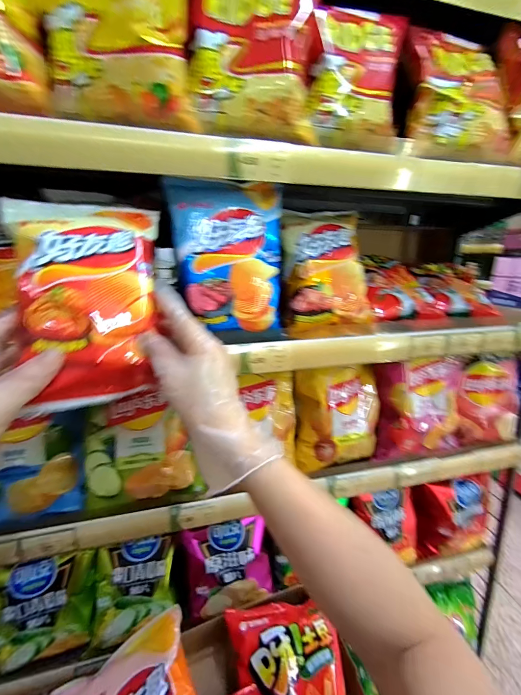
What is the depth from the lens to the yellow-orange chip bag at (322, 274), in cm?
44.4
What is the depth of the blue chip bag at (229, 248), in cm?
38.0
